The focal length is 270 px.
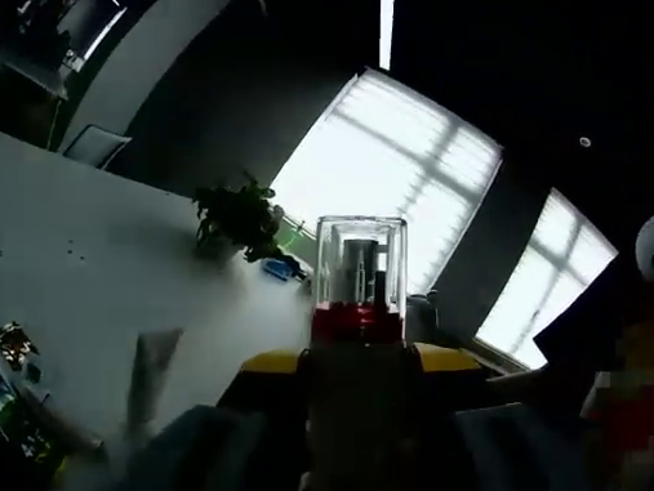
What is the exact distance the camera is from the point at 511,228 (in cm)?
215.7

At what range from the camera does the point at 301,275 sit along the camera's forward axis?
1.528 m

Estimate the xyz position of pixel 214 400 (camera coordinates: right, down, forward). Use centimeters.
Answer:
(-20.1, 26.8, 38.9)

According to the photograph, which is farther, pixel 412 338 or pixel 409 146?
pixel 409 146

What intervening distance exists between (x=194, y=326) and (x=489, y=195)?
2.542 meters

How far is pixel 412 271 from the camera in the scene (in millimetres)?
2362

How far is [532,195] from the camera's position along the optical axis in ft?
6.955

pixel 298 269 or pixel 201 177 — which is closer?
pixel 298 269

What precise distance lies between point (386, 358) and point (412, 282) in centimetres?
239.5

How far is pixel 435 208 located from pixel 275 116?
1.813 meters

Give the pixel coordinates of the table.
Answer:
[71, 250]

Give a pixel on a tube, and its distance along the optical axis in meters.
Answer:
(155, 366), 0.223 meters

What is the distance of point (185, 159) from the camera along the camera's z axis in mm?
2459

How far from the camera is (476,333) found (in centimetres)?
218.5

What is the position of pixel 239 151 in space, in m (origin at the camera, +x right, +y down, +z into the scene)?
(-0.898, -0.916, 2.516)

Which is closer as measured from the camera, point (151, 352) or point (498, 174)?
point (151, 352)

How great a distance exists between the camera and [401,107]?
7.839 feet

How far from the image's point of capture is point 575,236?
2025 millimetres

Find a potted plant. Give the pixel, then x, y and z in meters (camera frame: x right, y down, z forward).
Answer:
[240, 218], at (-0.310, -0.092, 0.938)

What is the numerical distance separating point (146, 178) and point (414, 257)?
2.953 meters
